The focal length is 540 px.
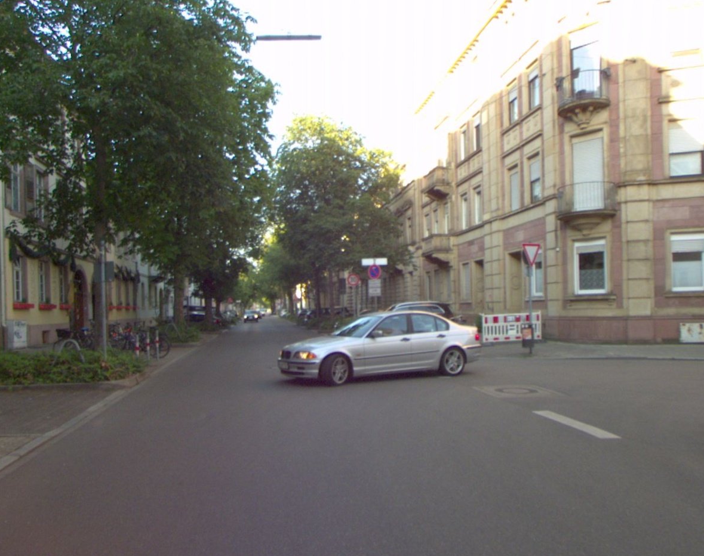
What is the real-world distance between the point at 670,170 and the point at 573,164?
2.79 meters

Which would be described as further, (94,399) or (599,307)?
(599,307)

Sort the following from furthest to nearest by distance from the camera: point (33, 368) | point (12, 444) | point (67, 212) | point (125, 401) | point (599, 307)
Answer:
point (599, 307), point (67, 212), point (33, 368), point (125, 401), point (12, 444)

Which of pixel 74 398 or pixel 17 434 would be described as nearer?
pixel 17 434

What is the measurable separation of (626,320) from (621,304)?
20.4 inches

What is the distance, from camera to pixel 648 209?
17885mm

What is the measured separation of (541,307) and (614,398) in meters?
11.9

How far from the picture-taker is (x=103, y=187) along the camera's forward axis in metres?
12.1

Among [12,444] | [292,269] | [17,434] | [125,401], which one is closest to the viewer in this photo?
[12,444]

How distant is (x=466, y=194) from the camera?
28.3 metres

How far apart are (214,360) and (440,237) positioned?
626 inches

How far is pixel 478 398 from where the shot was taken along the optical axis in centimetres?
950

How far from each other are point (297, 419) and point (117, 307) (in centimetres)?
2947

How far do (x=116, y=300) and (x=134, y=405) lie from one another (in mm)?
27400

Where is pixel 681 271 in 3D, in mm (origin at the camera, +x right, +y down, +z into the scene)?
(10329, -150, 18002)

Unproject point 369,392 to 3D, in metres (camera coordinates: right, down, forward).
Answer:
(0.28, 2.16, 10.06)

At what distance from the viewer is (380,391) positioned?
10286 mm

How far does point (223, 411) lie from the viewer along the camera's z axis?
8417 millimetres

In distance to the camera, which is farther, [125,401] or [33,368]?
[33,368]

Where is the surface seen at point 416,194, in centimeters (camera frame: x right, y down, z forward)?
(407, -532, 3634)

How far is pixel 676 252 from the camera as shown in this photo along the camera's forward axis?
17.9 meters

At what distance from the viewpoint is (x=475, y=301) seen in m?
27.1

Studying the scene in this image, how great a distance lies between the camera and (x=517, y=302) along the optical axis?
23.5 metres
